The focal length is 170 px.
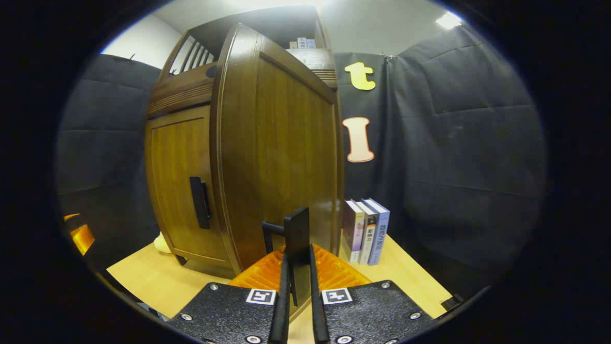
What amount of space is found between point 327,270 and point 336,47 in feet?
5.123

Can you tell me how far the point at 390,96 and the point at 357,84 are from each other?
25.8cm

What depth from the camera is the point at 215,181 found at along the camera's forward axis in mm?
122

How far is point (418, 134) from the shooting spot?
2.302 feet

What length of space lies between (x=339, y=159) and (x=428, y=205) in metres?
0.613

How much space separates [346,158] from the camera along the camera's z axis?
109.2 centimetres

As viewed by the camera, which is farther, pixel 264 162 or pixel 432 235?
pixel 432 235

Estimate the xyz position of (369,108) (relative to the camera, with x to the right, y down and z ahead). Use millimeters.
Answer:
(453, -499, 1011)

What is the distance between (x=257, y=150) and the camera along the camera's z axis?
15.3 cm

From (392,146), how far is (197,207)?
1.091m

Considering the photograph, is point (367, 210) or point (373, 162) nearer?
point (367, 210)

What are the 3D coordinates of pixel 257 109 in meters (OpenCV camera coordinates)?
(-0.047, -0.070, 0.147)

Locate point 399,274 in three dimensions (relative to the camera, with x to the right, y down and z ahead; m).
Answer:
(0.341, 0.413, 0.406)

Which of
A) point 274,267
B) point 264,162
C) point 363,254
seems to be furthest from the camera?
point 363,254

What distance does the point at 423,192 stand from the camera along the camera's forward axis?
66.5 cm

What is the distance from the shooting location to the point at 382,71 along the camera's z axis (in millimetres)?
940

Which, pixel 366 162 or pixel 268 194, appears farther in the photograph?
pixel 366 162

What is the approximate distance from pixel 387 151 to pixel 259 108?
3.440 ft

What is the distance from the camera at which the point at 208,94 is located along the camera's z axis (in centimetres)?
31.3

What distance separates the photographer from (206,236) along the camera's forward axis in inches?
13.98

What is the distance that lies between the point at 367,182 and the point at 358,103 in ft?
2.046

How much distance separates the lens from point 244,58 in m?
0.116

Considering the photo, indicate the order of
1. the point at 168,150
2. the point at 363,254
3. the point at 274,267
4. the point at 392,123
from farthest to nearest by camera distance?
the point at 392,123 → the point at 363,254 → the point at 168,150 → the point at 274,267
